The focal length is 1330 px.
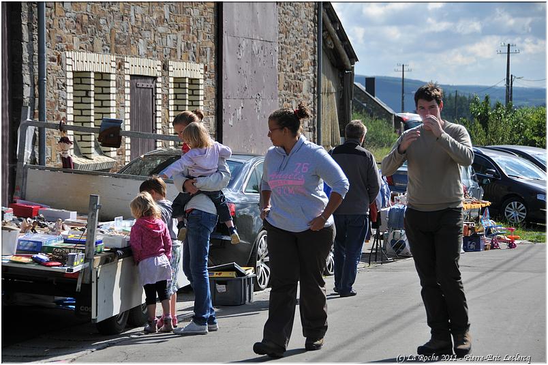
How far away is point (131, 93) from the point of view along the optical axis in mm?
25196

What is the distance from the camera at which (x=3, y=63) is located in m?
19.6

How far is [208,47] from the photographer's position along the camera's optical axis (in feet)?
96.7

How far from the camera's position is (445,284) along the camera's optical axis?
959 cm

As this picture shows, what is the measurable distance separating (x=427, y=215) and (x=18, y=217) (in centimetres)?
534

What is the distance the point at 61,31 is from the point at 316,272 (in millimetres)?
12176

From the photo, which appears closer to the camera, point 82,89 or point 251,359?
point 251,359

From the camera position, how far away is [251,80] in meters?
32.7

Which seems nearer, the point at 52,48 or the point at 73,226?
the point at 73,226

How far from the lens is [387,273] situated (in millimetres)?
17819

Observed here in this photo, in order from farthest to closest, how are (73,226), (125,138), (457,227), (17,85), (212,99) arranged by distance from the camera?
(212,99)
(125,138)
(17,85)
(73,226)
(457,227)

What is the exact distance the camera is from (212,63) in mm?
29858

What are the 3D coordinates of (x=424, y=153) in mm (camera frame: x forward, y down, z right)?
(9664, -213, 1098)

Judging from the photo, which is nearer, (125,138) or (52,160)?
(52,160)

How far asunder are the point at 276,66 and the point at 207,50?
5.98 meters

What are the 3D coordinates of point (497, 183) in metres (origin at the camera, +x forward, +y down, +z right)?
(29.91, 0.02, 5.03)

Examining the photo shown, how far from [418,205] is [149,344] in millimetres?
2659

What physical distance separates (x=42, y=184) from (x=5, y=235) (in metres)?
3.80

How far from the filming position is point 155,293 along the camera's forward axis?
11.5 meters

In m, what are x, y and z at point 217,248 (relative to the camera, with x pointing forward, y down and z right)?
(14.46, 0.72, -0.62)

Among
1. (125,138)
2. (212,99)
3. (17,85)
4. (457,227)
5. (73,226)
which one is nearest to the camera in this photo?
(457,227)

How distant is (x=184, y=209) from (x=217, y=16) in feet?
61.8

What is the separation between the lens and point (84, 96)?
23.0 metres
